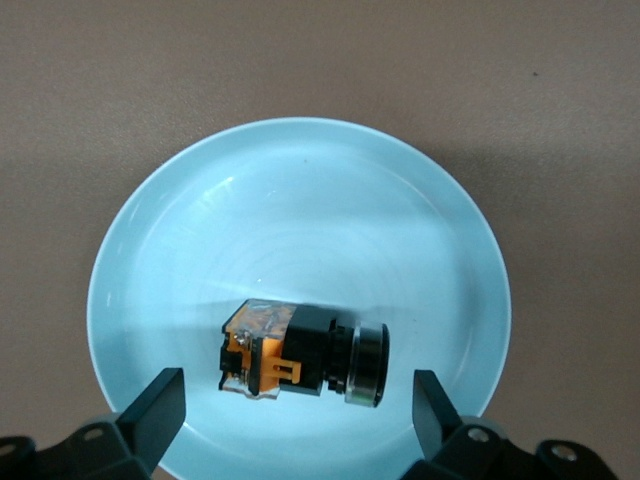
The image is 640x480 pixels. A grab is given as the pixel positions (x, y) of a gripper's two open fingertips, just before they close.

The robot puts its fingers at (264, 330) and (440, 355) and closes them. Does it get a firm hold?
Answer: No

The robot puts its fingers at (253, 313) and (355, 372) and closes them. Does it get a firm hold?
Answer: No

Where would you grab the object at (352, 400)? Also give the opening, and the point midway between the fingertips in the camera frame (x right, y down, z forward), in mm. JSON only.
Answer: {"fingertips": [[301, 397], [309, 286]], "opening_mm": 55, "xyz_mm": [-8, 45, 176]}

